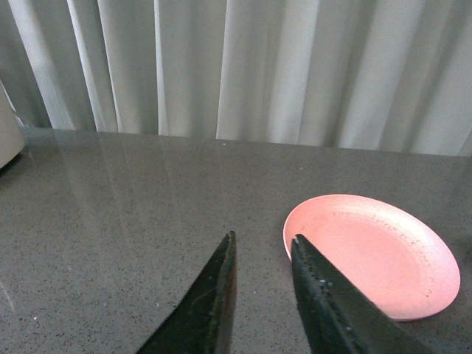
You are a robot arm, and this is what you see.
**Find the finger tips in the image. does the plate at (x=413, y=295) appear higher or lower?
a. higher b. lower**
b.

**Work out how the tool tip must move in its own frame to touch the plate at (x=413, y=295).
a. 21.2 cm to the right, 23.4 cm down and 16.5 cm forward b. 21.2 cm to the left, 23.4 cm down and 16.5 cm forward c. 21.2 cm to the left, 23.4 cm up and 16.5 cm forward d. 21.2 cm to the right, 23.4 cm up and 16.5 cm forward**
a.

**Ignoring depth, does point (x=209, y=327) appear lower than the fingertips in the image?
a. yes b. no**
a.

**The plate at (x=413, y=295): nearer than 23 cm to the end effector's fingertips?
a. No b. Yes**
a.

